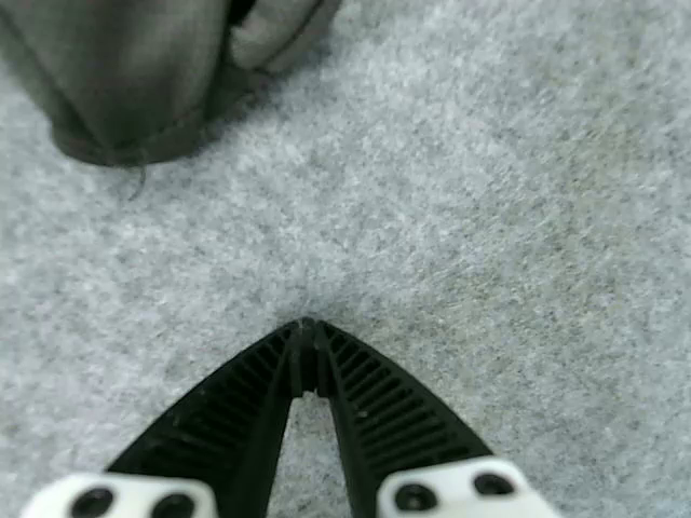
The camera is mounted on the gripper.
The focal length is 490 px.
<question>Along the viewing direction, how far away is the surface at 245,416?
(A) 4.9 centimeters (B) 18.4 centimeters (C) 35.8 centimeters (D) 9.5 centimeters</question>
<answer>D</answer>
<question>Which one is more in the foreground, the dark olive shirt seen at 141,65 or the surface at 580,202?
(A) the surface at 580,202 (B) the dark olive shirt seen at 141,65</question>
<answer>B</answer>
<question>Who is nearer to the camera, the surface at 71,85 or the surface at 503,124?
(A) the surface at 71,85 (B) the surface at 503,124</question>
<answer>A</answer>
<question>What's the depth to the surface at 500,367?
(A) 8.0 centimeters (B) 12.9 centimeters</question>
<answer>B</answer>
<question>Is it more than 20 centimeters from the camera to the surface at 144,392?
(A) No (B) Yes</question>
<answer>A</answer>
